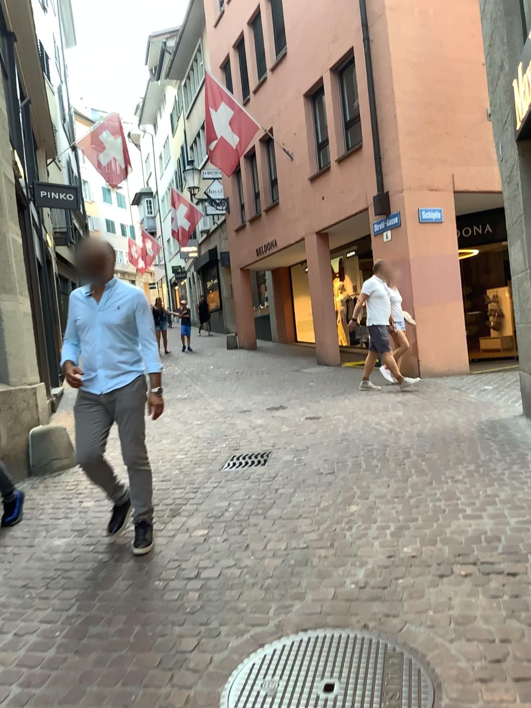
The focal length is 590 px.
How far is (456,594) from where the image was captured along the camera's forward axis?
2.44m

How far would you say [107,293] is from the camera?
3.48 meters

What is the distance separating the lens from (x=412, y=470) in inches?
163

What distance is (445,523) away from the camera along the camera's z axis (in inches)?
124

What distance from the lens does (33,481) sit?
476cm

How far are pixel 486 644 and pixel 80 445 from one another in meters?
2.40

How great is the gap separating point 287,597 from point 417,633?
616 mm

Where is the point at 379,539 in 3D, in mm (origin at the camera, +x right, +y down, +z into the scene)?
(596, 1004, 3066)

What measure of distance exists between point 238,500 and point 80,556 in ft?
3.53

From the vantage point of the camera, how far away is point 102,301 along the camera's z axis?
3.46 metres

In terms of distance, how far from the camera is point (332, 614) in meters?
2.42

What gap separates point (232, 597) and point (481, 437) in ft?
9.50

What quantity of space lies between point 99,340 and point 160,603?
1.49 m

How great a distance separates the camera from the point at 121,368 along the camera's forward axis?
3.42 metres

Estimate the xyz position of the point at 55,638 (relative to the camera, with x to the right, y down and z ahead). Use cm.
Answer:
(-89, 124, 250)

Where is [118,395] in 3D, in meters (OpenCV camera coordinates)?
(-0.84, 0.29, 3.43)

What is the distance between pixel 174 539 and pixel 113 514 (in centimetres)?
48

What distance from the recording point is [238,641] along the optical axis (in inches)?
90.7
